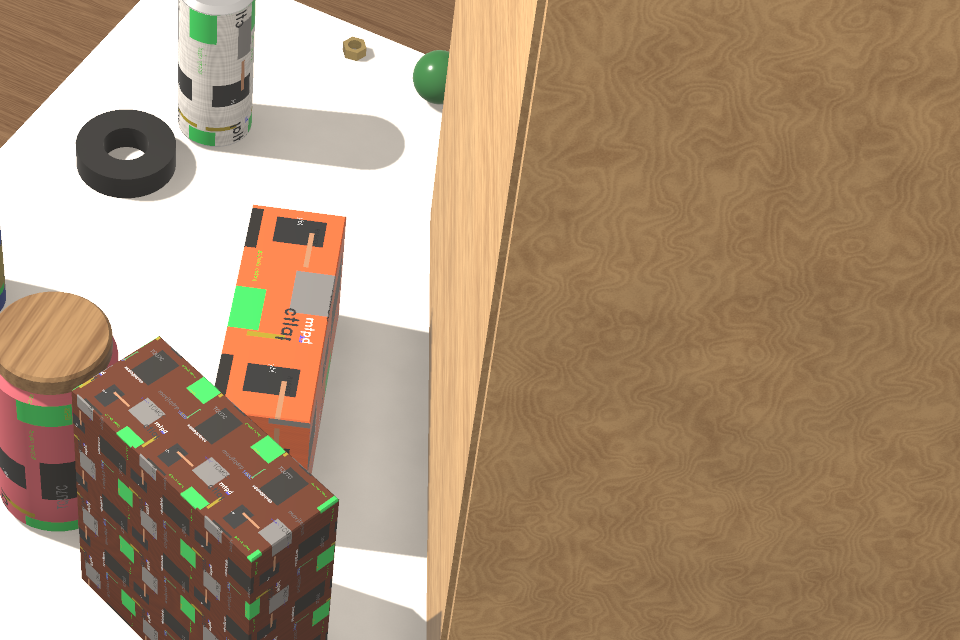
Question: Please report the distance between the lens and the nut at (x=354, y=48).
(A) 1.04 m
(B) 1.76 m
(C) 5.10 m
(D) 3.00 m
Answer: (B)

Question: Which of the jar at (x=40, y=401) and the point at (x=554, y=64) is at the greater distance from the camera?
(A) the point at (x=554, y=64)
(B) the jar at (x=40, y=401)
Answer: (B)

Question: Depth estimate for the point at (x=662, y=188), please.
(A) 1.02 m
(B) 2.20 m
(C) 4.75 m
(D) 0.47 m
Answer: (A)

